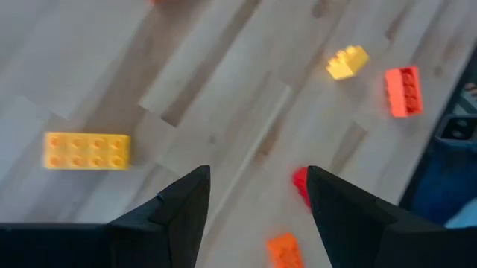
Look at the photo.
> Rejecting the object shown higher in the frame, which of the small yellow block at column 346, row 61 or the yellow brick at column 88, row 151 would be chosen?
the yellow brick
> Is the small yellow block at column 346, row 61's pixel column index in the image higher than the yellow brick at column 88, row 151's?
yes
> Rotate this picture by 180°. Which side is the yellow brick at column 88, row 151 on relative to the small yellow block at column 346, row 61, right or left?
right
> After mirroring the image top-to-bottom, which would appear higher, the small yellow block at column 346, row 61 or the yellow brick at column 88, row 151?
the yellow brick
